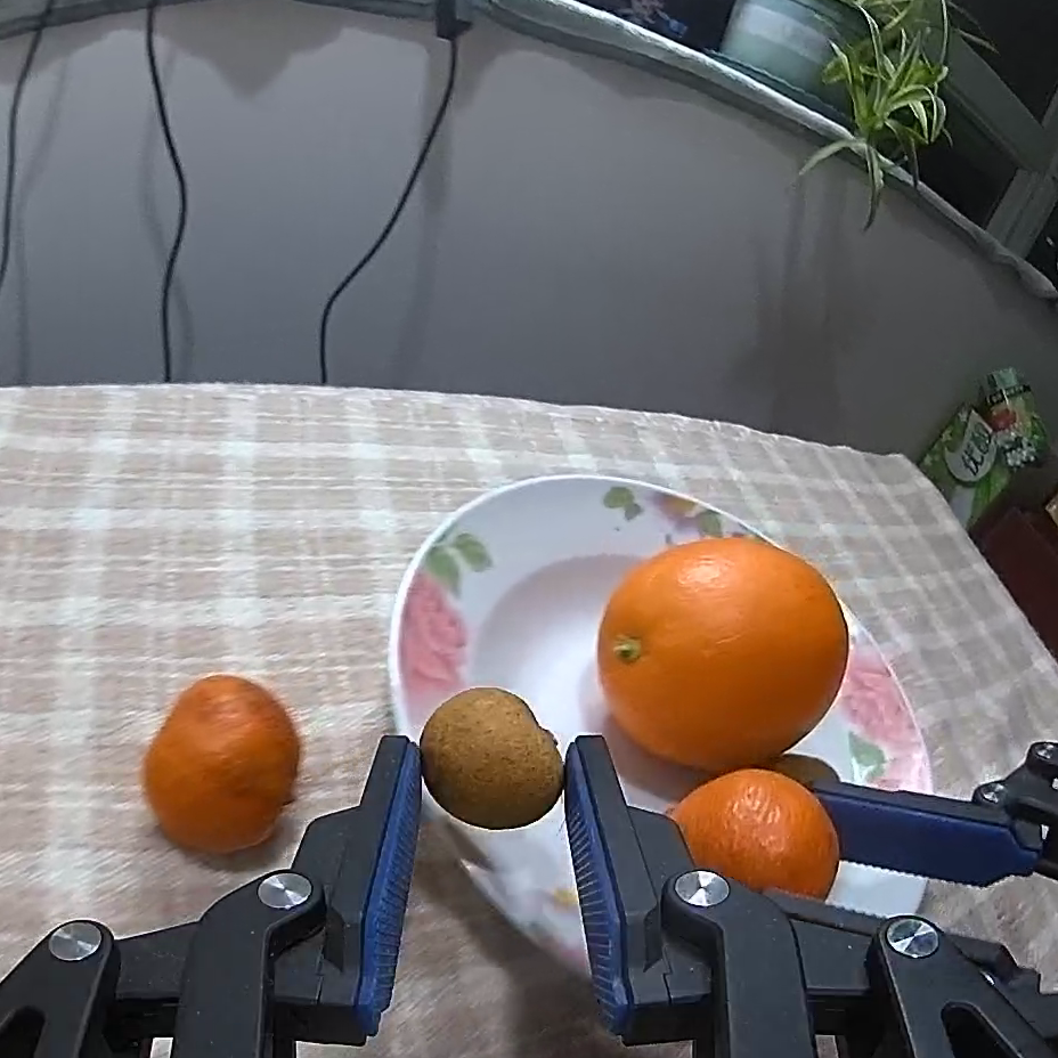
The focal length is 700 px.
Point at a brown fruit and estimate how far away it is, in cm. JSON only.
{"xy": [490, 757], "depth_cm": 11.3}
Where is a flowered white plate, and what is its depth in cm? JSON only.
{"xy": [503, 597], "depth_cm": 20.7}
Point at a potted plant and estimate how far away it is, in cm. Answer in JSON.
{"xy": [832, 26], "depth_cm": 37.5}
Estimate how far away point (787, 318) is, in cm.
55.5
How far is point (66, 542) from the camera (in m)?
0.191
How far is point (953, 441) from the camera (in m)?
0.731
